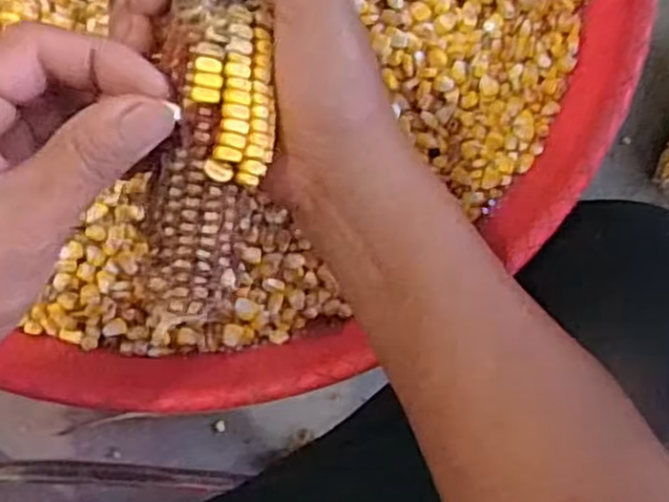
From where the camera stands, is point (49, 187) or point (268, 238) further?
point (268, 238)

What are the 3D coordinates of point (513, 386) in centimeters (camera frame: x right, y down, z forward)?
(7.2, 5.4, 27.9)

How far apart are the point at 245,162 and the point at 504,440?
0.487 ft

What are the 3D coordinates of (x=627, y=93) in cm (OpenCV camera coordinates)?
(14.6, -7.9, 34.6)

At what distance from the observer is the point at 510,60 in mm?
388

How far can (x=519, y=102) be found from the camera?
38.2 cm

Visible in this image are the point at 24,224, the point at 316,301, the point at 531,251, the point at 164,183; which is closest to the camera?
the point at 24,224

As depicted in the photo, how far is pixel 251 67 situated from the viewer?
25.5 centimetres

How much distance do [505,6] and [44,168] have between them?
25.9 cm

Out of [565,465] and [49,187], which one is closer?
[49,187]

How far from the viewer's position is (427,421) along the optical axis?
295 millimetres

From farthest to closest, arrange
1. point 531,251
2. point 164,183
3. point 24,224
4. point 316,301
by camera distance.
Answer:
point 316,301 > point 531,251 > point 164,183 > point 24,224

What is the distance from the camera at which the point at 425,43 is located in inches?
15.02

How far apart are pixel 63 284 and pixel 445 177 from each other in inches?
8.09

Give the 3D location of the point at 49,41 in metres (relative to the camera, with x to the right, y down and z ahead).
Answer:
(-0.090, -0.066, 0.238)

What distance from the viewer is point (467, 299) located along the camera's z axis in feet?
0.901

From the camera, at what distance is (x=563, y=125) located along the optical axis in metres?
0.374

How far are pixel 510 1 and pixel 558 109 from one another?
0.208ft

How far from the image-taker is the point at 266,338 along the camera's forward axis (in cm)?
38.2

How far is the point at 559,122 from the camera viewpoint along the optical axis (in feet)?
1.243

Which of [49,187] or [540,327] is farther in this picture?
[540,327]

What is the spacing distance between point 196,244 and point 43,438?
62.2 centimetres

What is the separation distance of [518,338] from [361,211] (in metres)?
0.080
